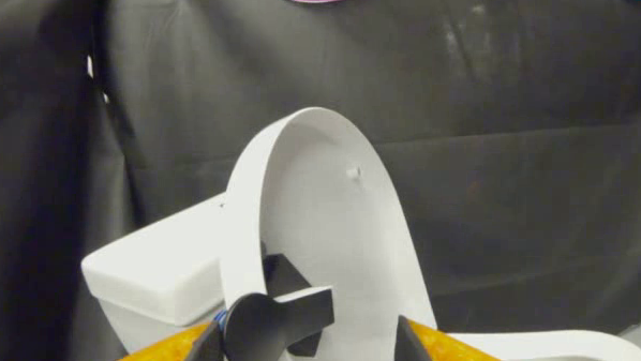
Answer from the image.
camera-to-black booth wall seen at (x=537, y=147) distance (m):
0.61
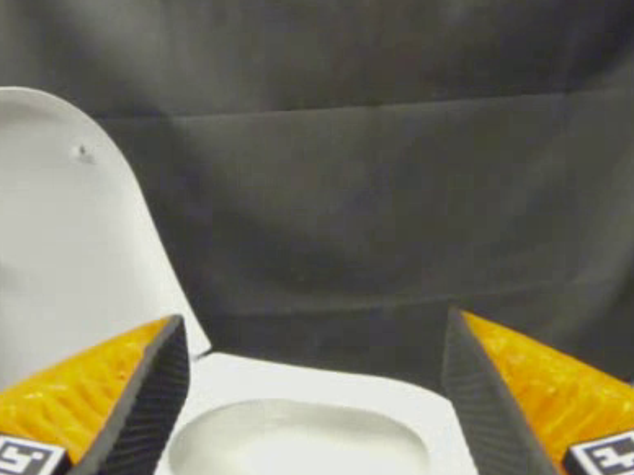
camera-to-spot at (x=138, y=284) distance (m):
0.65
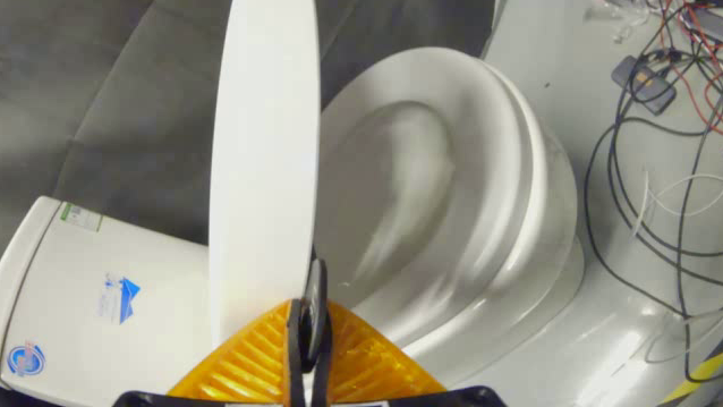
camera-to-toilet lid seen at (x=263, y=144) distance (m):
0.12
